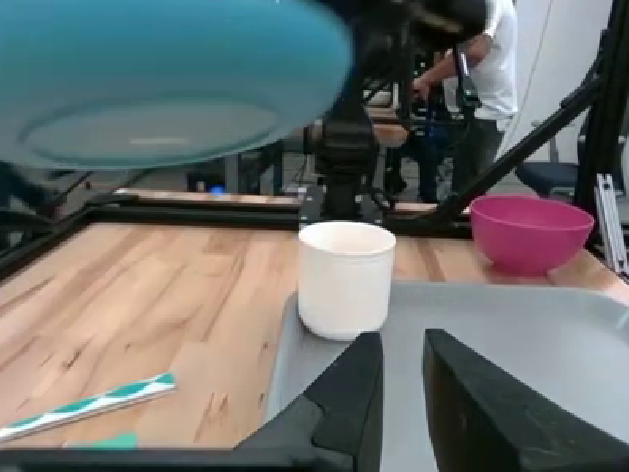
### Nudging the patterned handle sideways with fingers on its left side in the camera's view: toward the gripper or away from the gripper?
toward the gripper

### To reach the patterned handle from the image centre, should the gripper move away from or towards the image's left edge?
towards

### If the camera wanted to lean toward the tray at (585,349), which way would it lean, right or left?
right

